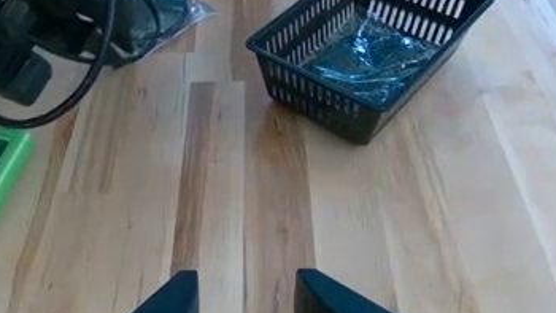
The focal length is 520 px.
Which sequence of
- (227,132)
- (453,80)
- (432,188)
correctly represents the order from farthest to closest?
(453,80)
(227,132)
(432,188)

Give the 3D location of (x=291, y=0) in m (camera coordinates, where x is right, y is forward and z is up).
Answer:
(0.010, 0.500, 0.144)

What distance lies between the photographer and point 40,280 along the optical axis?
29.4cm

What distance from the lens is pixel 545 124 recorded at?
395 mm

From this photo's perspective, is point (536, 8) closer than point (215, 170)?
No

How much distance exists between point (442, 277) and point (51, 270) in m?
0.234

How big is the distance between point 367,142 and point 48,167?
0.227m

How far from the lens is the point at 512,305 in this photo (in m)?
0.299

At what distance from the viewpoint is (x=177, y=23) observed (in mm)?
466

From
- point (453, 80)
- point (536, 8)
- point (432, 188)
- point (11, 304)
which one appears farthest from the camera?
point (536, 8)

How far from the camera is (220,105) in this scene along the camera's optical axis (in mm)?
401

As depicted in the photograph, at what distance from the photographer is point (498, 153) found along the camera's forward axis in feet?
1.234

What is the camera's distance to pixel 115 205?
33.4cm

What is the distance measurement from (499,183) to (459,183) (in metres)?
0.025

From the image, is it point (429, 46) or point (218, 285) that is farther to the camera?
point (429, 46)

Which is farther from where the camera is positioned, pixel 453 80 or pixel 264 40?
pixel 453 80

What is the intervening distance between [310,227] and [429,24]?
209 millimetres

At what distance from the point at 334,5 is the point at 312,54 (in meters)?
0.048

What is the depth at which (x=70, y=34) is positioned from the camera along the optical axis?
12.55 inches

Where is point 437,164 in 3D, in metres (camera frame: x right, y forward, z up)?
(0.106, 0.367, -0.006)

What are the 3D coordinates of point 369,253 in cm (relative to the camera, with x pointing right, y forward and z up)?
(5.4, 31.8, -5.9)

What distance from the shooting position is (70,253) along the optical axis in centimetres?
30.8

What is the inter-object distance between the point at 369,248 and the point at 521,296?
0.281ft
